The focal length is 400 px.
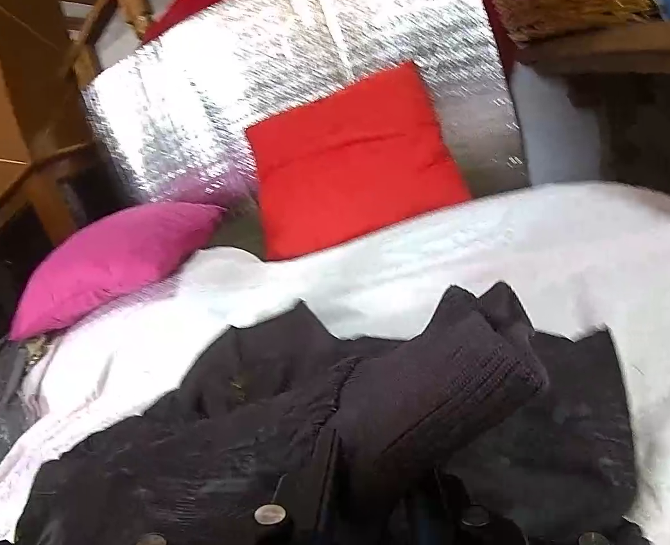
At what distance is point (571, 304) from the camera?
285mm

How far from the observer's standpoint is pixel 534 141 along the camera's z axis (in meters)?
0.796

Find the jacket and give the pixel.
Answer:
[231, 448]

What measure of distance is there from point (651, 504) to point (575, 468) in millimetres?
66

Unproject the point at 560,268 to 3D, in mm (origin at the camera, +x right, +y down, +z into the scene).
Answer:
(213, -10, 333)

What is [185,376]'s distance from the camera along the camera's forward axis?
0.376m

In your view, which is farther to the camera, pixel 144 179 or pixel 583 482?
pixel 144 179

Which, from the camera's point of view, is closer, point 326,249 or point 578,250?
point 578,250

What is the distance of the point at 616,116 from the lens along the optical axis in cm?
68.4

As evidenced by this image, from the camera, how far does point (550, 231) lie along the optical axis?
0.414 m

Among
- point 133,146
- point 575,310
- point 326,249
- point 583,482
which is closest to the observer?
point 583,482

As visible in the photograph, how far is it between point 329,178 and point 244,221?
0.278 metres

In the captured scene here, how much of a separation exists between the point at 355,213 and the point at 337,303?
0.289m

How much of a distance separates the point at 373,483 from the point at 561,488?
91mm

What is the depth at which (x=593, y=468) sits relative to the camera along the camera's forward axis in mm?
123

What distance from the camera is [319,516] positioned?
7.5 cm

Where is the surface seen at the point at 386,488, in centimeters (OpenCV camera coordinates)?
(1.3, 5.8, 9.4)

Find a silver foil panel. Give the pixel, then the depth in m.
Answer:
[296, 75], 0.798 m

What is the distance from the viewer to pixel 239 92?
0.825m
